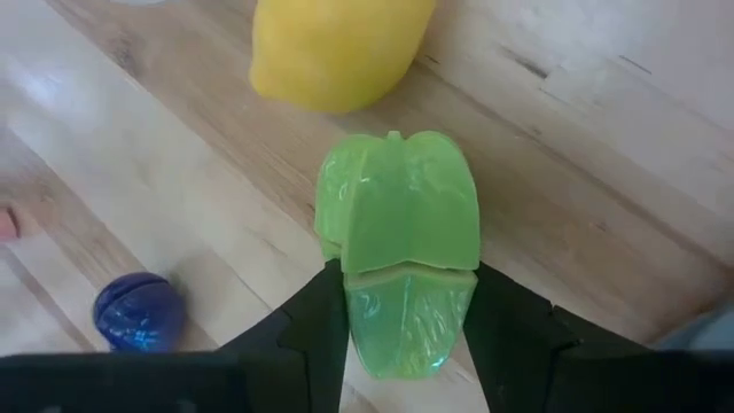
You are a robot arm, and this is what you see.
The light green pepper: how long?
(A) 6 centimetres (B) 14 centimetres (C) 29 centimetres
A
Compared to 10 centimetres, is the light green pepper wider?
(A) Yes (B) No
B
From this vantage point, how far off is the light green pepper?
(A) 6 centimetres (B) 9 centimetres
B
